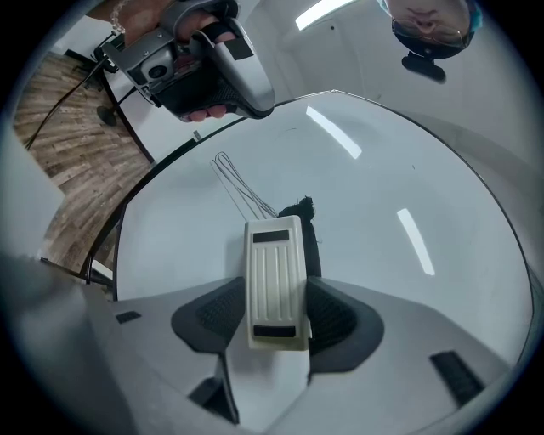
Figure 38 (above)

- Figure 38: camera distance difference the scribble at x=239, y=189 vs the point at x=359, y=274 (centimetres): 8.0
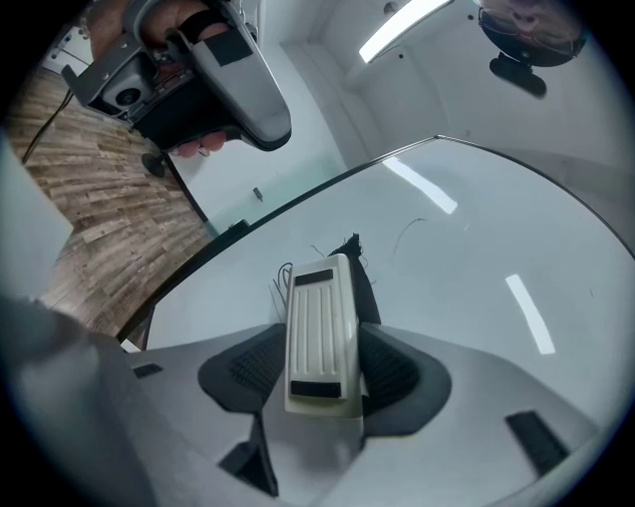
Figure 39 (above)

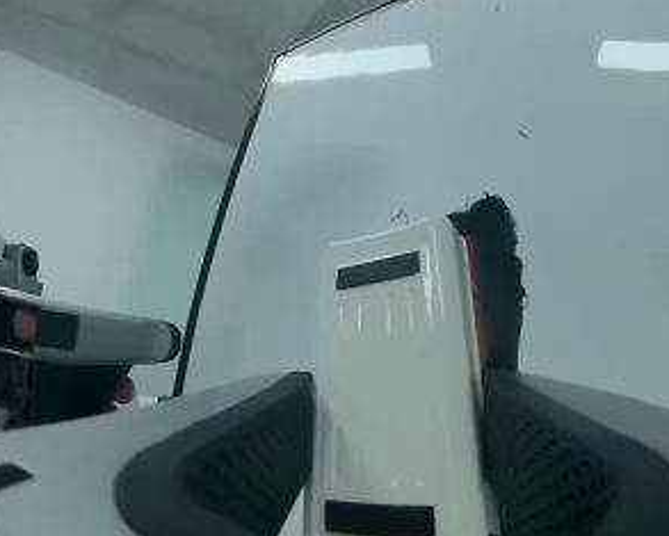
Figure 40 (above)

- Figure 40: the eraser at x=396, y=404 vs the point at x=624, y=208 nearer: eraser at x=396, y=404
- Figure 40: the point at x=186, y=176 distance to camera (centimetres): 240.2
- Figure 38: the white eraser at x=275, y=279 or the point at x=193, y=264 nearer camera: white eraser at x=275, y=279
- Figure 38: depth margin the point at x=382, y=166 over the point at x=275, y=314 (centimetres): 7.3
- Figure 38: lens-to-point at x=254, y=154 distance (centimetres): 22.1
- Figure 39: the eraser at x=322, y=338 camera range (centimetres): 8.8
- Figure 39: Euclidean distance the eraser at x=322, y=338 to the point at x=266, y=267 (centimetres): 13.1
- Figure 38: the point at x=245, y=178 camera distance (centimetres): 19.2
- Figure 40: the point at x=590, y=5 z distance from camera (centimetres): 20.2
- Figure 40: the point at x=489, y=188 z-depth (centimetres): 24.1
